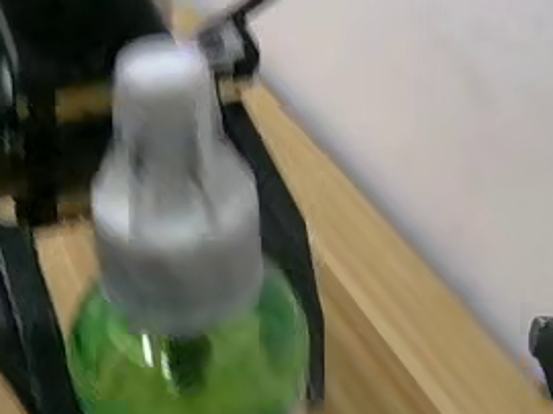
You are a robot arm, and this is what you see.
depth check: point <454, 143> beyond point <54, 72>?

yes

In terms of distance to the camera, which is greater: point <123, 117> or point <33, 282>?

point <33, 282>

When you look at this picture and think about how far things are from the camera, which would you say is nearer, point <545, 357> or point <456, 1>?

point <545, 357>

